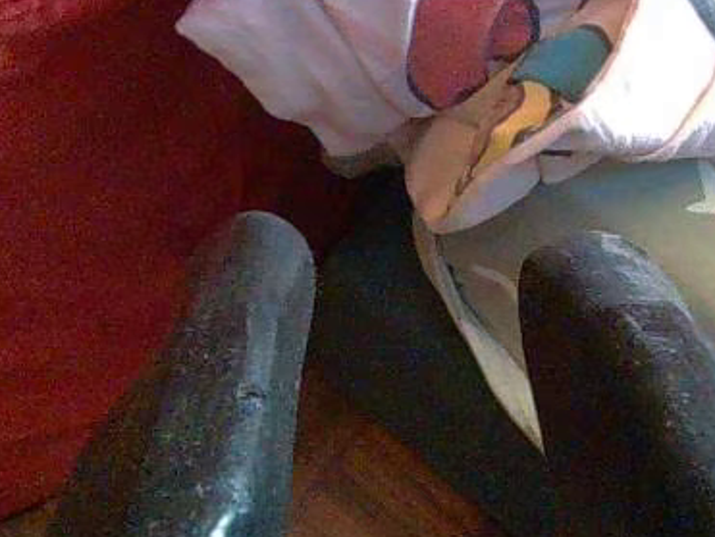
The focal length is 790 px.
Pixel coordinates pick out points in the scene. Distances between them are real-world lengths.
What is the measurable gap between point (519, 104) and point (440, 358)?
236 millimetres

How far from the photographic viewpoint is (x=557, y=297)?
9.4 cm

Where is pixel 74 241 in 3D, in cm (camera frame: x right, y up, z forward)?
(-14.4, 1.4, 39.2)

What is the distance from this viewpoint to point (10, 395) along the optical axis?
46.0 cm

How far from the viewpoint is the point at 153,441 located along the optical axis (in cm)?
6.3

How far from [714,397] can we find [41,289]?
388 millimetres

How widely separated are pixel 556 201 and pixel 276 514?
293mm

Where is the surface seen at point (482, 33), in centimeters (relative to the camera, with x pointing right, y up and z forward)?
(4.8, 9.2, 30.0)

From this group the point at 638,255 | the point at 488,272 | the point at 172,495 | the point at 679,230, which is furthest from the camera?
the point at 488,272

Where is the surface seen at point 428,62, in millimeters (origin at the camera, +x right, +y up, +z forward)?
(28, 83, 308)

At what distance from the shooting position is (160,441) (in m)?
0.063

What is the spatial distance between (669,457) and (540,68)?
236 mm

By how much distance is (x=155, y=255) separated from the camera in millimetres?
447

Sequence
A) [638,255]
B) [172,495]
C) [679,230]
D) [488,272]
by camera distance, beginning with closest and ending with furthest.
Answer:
[172,495] → [638,255] → [679,230] → [488,272]

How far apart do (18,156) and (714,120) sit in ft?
0.905

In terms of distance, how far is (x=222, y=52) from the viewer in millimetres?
294

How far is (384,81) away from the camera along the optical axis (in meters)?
0.310

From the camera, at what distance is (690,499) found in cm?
6.1

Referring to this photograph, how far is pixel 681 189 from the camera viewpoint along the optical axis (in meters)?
0.316

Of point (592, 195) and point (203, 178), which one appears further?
point (203, 178)

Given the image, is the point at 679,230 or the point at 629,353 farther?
the point at 679,230

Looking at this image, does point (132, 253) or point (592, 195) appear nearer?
point (592, 195)

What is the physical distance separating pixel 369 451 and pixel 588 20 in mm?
465
